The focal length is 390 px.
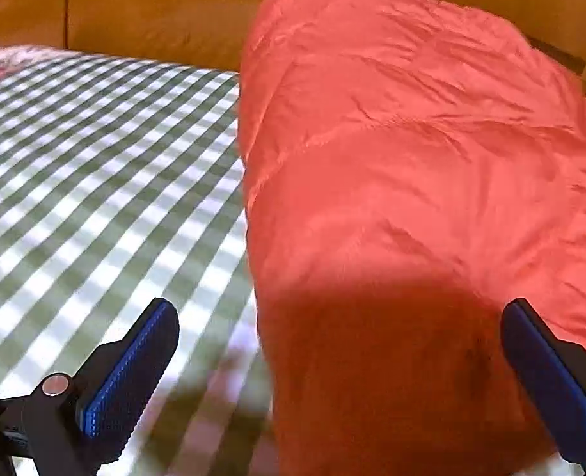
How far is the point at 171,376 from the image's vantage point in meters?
0.165

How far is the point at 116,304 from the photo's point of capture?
18.8 cm

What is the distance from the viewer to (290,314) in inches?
4.99

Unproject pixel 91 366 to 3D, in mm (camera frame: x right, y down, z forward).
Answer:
(-46, 30, 78)

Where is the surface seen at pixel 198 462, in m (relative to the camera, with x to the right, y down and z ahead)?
(-0.041, 0.091, 0.138)

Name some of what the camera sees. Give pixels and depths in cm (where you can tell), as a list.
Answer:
- jacket [442,214]
- bed [20,201]: 22.3 cm

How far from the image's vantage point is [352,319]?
4.62 inches

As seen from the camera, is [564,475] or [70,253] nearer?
[564,475]

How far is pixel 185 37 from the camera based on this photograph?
0.469 metres

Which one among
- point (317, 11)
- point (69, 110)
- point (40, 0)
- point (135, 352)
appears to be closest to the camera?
point (135, 352)

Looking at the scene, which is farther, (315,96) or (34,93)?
(34,93)

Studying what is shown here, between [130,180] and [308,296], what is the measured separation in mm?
196

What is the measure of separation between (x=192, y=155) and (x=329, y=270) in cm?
21.5

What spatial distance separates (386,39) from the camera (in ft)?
0.695

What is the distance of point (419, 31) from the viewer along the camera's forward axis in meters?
0.216

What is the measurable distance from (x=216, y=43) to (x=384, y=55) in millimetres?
339

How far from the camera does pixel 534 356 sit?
0.269 ft

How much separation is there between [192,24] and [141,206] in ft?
1.102
